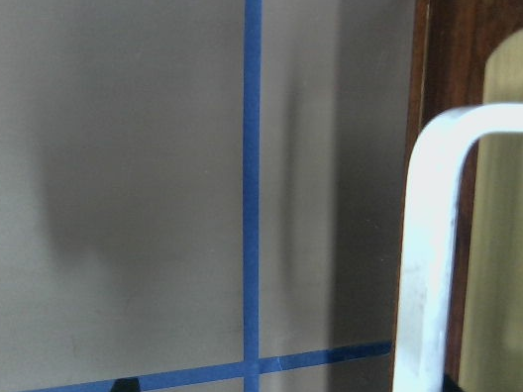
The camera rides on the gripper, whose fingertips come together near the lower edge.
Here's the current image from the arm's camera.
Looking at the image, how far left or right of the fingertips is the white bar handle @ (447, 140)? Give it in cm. 4.4 cm right
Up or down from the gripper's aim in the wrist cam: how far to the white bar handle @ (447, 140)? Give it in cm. 8.3 cm up
